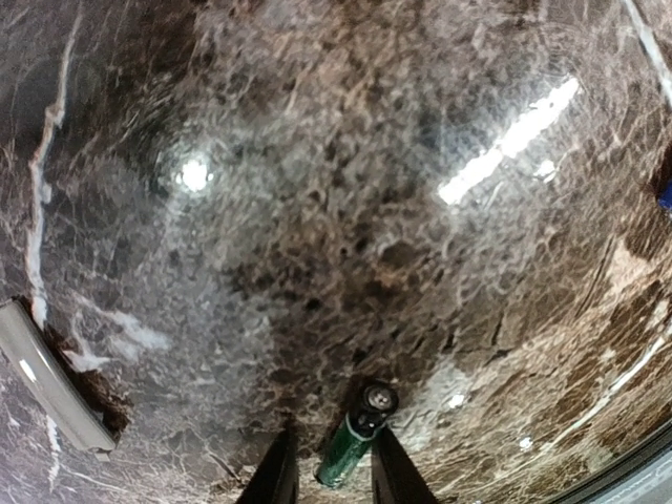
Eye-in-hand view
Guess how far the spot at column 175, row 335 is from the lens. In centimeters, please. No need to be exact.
8
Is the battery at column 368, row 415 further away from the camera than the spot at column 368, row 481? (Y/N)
N
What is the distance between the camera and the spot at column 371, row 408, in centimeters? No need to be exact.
8
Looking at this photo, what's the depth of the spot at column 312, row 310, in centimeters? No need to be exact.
7
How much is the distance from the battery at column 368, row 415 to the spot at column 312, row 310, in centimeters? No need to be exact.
3
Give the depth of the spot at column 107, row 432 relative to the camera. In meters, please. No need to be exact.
0.09
